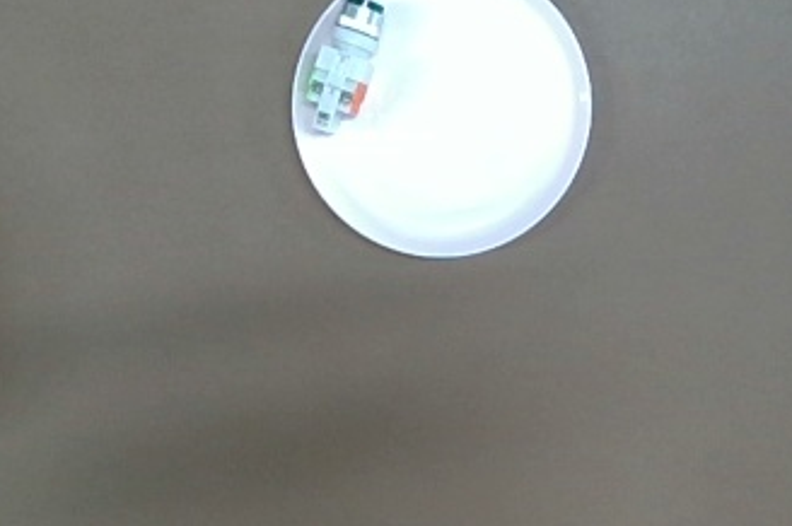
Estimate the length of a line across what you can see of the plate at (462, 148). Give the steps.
True size ≈ 18.4 cm
Opposite edges: (293, 106), (590, 106)
Size in pixels = 590 - 293 = 297 px
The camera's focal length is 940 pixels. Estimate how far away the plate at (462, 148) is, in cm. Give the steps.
Distance from the camera = focal length × true size / size in pixels = 940 × 18.4 / 297 = 58.2 cm
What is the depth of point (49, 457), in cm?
63.1
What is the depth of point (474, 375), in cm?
61.5
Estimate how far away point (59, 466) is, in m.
0.63
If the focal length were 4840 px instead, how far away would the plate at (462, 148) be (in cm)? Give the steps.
Distance from the camera = focal length × true size / size in pixels = 4840 × 18.4 / 297 = 299.9 cm
